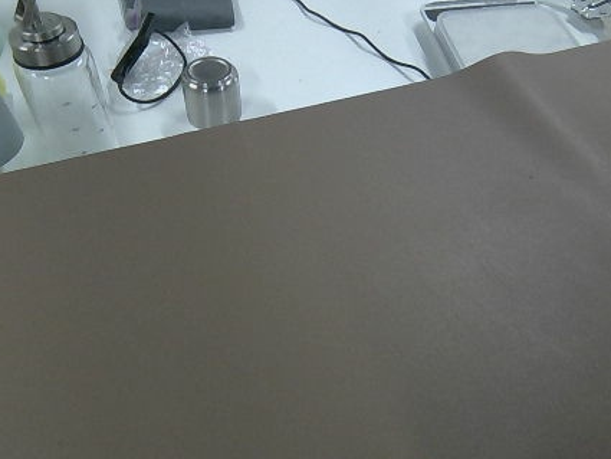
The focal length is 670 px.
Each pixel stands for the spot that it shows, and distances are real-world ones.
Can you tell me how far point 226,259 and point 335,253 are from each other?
0.072m

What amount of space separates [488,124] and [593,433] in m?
0.262

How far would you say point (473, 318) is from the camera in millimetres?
406

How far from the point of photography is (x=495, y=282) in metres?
0.425

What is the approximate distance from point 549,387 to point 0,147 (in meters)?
0.437

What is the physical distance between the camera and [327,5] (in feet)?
2.801

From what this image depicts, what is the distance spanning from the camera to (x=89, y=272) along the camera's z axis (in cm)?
43.3

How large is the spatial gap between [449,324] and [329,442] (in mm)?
106

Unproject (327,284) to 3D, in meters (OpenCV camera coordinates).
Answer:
(0.014, 0.035, 0.425)

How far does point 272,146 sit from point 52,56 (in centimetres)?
17.4

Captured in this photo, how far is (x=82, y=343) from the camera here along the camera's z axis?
39.8 cm

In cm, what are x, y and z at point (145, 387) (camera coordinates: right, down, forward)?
(-9.0, 8.9, 37.7)

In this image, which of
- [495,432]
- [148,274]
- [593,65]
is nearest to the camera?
[495,432]

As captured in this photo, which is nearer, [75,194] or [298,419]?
[298,419]

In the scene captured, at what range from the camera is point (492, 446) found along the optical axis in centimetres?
35.1

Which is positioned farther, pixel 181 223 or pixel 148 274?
pixel 181 223

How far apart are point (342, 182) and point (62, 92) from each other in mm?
227

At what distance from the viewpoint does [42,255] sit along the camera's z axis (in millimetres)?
444

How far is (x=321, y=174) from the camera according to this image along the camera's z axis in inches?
19.43

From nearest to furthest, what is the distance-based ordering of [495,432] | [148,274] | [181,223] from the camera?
1. [495,432]
2. [148,274]
3. [181,223]

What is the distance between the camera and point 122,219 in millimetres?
465

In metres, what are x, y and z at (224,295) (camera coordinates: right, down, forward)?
(-0.050, 0.042, 0.420)

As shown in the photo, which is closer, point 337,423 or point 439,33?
point 337,423
